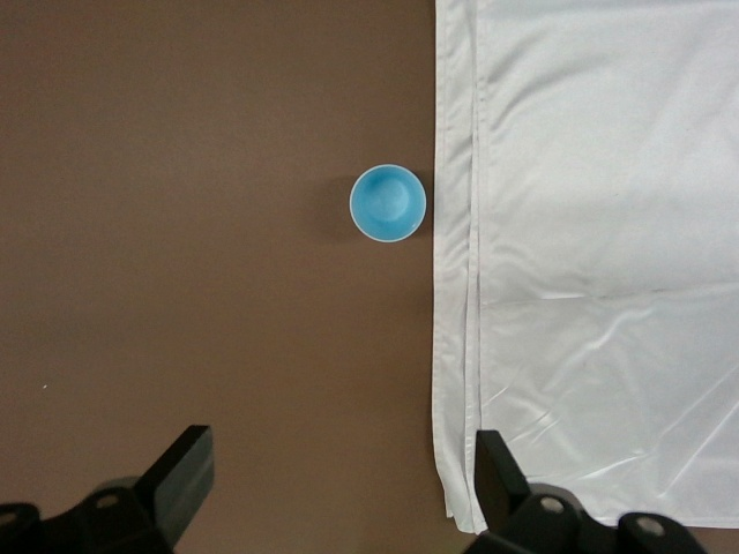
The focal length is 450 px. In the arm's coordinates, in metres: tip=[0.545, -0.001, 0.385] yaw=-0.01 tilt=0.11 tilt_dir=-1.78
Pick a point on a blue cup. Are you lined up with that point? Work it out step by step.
Blue cup: at (388, 195)
Spot straight below the gripper: (371, 270)
Gap right in the picture: about 0.021 m
Gap up in the picture: about 0.089 m
Picture right, in the arm's axes = (cos(yaw), sin(yaw)) = (cos(-0.01), sin(-0.01)) = (1.000, -0.010)
Picture up, in the arm's axes = (-sin(yaw), cos(yaw)) = (0.010, 1.000)
Move = gap right * picture right + gap up * picture up = 0.021 * (1.000, -0.010) + 0.089 * (0.010, 1.000) = (0.022, 0.089) m
Goal = tip + move = (0.545, -0.001) + (0.022, 0.089) = (0.567, 0.088) m
Length of the move = sqrt(0.022^2 + 0.089^2) = 0.092 m
Lined up (within 0.02 m)? 0.092 >= 0.02, so no
